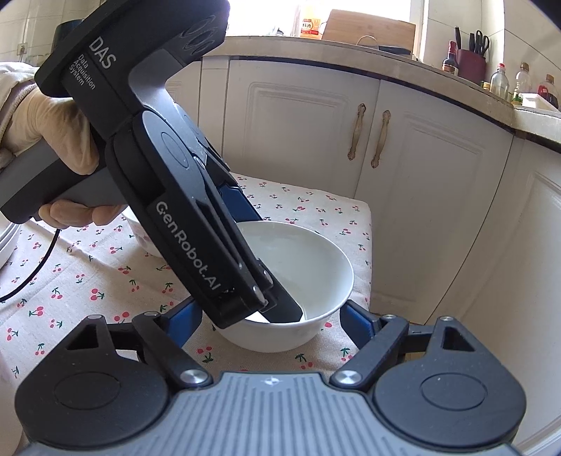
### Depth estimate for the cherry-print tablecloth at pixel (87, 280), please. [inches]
It's about 7.8 in away.

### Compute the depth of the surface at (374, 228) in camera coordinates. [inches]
About 26.0 in from the camera.

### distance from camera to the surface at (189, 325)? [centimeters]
That's 11.0 cm.

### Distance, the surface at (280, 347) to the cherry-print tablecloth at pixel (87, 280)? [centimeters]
Approximately 18.6 cm.

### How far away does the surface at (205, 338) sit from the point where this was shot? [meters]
Estimated at 0.170 m.

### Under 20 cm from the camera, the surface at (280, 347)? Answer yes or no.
Yes.

